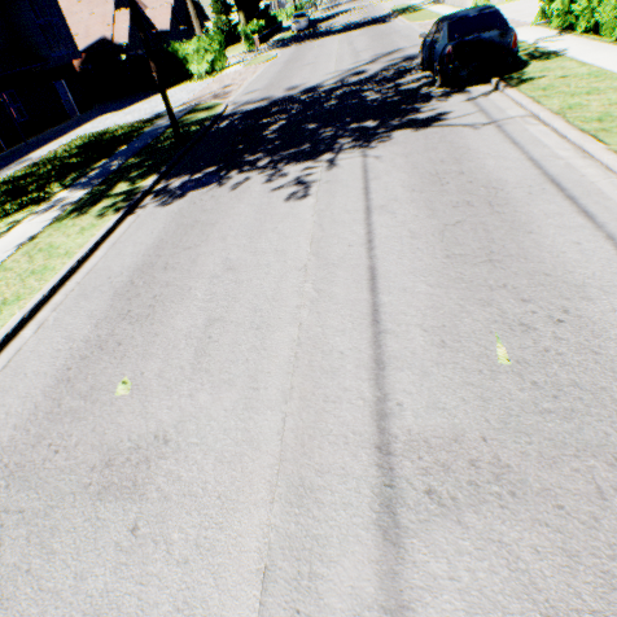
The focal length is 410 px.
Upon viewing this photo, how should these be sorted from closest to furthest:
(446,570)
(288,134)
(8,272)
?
(446,570) < (8,272) < (288,134)

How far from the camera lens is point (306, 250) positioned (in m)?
6.24

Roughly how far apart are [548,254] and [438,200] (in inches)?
82.7

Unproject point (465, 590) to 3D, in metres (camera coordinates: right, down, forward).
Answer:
(0.93, 1.69, 2.57)

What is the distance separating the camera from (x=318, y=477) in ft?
10.8

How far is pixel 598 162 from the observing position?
682 centimetres

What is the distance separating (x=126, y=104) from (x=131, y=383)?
28.2 meters

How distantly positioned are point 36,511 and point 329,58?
2472 cm

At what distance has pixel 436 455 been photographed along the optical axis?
330 centimetres

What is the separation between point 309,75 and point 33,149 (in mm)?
14085

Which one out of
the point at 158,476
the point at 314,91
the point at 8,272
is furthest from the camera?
the point at 314,91

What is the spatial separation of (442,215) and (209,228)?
4.02m

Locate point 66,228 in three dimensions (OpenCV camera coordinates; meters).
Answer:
(-5.45, -1.79, 8.86)

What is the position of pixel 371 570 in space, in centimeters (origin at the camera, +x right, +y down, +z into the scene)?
(39, 169, 271)

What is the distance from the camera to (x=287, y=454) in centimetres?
349

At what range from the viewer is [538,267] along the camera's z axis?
16.3ft

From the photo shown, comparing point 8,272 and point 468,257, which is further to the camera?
point 8,272

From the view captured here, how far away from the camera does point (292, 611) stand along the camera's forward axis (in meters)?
2.58

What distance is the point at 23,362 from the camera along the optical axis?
17.2 feet

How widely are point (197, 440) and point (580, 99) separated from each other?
9939mm

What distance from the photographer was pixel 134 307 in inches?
230

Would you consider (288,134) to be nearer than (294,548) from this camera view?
No
